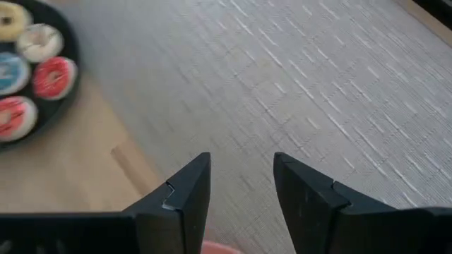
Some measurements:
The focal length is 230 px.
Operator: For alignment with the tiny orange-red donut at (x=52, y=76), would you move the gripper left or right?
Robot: Left for the tiny orange-red donut at (x=52, y=76).
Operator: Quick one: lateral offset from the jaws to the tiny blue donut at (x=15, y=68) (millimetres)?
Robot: Close to 265mm left.
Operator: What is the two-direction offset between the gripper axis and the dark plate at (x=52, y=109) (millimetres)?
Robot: Go 219mm left and 20mm down.
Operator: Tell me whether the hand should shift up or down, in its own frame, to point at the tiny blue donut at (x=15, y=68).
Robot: It's up in the gripper's frame.
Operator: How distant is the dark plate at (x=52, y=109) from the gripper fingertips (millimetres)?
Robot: 277mm away.
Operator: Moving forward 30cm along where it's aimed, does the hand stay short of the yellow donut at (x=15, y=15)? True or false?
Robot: False
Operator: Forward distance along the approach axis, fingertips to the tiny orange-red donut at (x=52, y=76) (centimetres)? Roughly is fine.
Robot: About 18cm, forward only.
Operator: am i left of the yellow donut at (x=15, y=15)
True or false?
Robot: False
